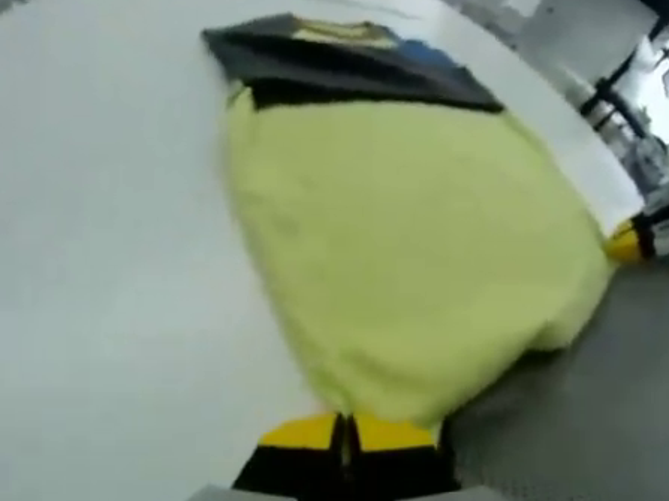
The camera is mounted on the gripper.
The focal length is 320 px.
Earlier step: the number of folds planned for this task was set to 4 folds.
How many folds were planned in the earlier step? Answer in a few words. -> 4 folds
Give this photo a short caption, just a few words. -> Gripper handling a garment on a table
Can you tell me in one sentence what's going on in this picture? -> A gripper with yellow and black tips is at the edge of a yellow-green and dark grey piece of clothing on a table, with another yellow-tipped tool at the right.
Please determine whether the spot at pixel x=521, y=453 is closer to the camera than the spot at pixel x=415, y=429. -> no
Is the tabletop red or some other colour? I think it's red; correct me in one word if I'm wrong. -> White
